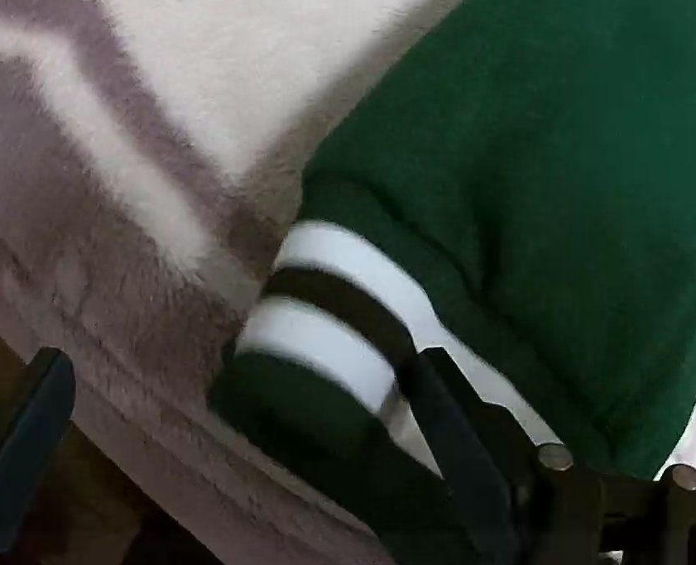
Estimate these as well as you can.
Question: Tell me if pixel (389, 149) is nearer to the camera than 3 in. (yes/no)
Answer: no

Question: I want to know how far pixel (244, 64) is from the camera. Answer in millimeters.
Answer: 153 mm

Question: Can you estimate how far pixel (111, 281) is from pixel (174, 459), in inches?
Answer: 3.3 in

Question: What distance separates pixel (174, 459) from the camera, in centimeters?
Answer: 19.0 cm

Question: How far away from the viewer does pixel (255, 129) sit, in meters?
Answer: 0.157 m

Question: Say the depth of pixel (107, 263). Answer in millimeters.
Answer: 149 mm

